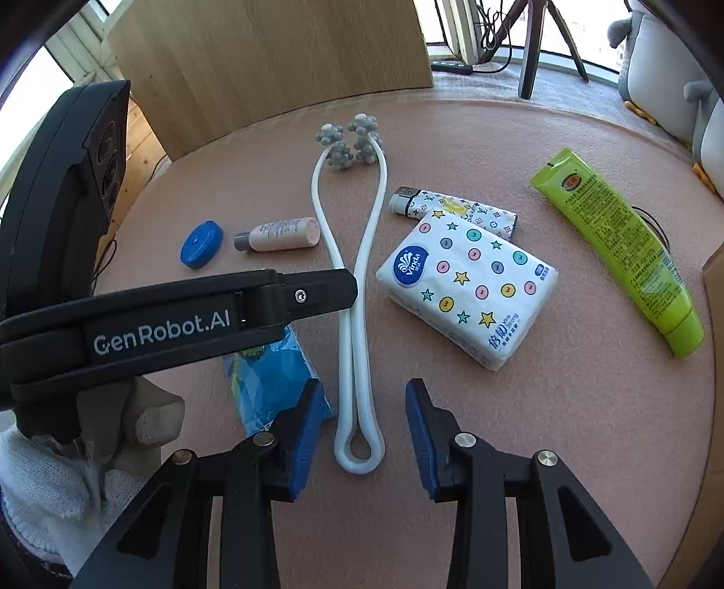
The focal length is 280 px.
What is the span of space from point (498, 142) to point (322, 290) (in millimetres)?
200

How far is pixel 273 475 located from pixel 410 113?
0.313 metres

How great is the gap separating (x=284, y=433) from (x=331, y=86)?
39.8 cm

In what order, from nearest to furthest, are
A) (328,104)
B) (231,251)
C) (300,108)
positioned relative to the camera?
(231,251) < (328,104) < (300,108)

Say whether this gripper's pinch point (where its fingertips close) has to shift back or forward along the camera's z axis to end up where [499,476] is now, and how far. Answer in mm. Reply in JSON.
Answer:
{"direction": "back", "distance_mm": 70}

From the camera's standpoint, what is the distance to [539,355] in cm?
12.0

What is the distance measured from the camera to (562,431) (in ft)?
0.333

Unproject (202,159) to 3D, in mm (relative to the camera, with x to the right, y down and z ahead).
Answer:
(-276, -266, 367)

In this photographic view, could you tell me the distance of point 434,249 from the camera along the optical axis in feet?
0.420

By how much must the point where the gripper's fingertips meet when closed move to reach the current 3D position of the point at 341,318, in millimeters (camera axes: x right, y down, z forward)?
(-11, -35, 2)

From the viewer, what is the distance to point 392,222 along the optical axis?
0.178 meters

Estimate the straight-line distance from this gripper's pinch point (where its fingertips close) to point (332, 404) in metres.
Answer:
0.025

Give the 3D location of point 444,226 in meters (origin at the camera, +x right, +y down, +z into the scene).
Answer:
(0.041, -0.044, 0.132)

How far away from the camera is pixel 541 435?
105 mm

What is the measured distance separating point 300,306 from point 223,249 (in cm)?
17.1

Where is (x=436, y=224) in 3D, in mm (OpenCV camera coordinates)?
(37, -46, 134)

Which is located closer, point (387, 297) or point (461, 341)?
point (461, 341)

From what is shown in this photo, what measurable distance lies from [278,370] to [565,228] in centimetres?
20.0

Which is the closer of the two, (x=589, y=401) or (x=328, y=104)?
(x=589, y=401)

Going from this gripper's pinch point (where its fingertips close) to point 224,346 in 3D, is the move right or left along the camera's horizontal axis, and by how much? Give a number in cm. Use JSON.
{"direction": "left", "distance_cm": 3.4}

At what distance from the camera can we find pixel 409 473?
0.118 metres

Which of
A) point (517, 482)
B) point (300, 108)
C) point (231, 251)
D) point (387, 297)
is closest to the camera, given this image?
point (517, 482)

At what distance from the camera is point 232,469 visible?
2.46 inches

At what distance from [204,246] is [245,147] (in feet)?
0.654

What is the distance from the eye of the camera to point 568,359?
4.47 inches

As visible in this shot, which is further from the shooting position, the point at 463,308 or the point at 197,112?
the point at 197,112

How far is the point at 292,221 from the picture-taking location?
18.1cm
